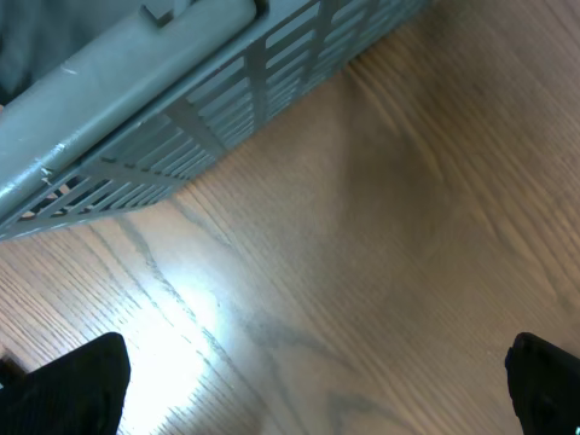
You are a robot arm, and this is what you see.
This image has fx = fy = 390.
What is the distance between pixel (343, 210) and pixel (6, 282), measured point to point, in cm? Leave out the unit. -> 30.1
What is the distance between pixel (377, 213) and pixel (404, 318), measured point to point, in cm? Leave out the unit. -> 10.1
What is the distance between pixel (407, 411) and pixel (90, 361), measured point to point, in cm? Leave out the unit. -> 34.4
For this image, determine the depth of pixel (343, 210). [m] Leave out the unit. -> 0.359
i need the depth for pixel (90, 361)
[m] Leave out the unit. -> 0.087
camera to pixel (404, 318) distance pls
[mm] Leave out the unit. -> 358
